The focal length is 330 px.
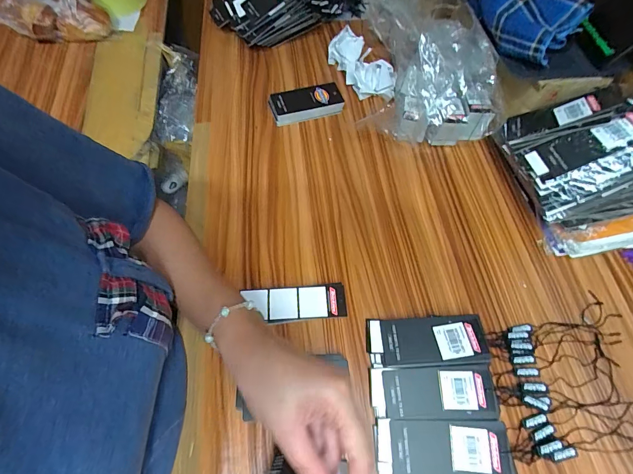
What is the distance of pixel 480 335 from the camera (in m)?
0.356

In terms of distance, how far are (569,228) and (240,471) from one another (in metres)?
0.471

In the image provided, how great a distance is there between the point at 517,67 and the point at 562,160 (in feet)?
0.466

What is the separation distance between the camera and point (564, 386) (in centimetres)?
35.3

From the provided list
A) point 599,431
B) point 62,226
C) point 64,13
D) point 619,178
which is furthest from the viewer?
point 64,13

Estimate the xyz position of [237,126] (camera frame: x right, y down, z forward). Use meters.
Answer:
(-0.120, -0.168, 0.505)

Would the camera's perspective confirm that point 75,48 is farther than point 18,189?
Yes

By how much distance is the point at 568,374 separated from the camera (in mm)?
361

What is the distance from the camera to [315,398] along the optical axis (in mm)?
216

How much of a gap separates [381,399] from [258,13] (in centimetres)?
62.0

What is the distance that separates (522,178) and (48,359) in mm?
503

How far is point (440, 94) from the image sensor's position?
35.7 centimetres

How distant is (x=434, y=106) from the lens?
1.179ft

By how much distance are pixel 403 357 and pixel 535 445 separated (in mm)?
147

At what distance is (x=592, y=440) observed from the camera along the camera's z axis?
13.03 inches

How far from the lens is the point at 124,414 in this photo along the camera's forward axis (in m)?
0.208

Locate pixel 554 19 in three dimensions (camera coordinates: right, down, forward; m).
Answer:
(0.308, -0.281, 0.429)

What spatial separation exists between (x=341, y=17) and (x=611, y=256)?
611 millimetres

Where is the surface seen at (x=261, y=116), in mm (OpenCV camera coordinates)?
(-84, -186, 511)

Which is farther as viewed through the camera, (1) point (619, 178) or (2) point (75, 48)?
(2) point (75, 48)

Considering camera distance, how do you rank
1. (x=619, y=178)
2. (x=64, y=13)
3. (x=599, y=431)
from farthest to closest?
(x=64, y=13) > (x=619, y=178) > (x=599, y=431)

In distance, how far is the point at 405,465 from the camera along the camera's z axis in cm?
30.9

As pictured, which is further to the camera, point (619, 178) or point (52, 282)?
point (619, 178)
